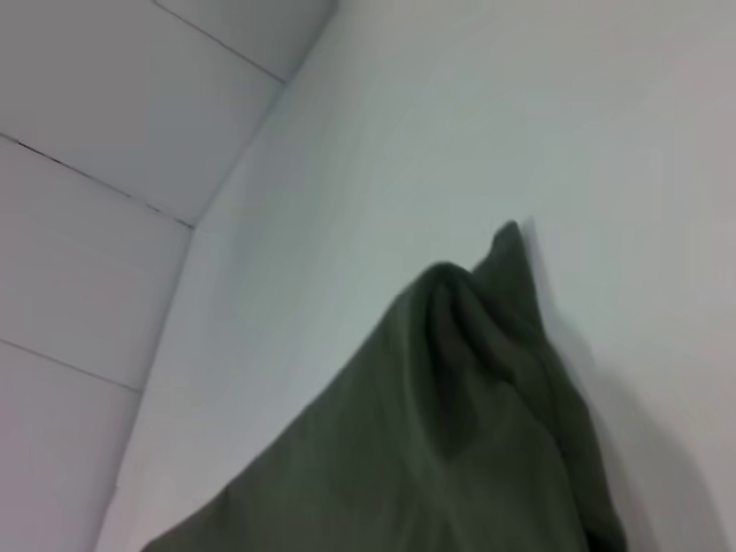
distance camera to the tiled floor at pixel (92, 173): 131 cm.
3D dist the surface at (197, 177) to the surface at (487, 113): 96 cm.
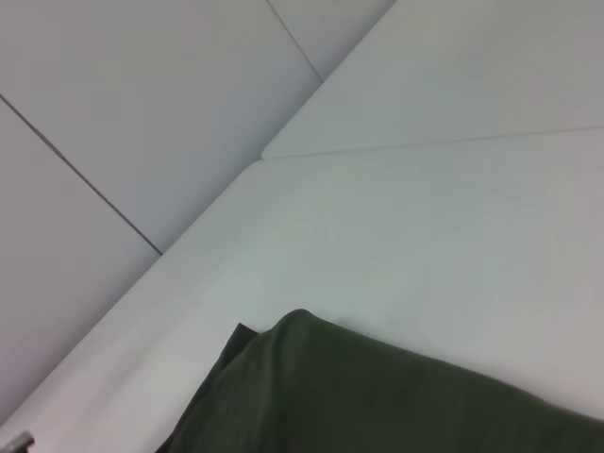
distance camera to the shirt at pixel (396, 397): 33 cm.
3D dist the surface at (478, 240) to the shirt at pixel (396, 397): 15 cm.
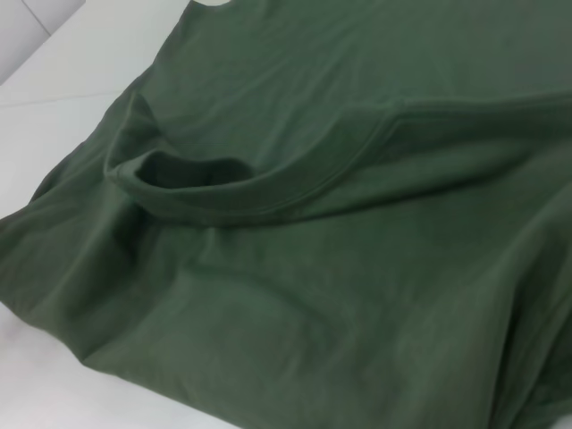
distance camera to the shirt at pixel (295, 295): 29 cm.
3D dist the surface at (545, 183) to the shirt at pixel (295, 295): 14 cm.
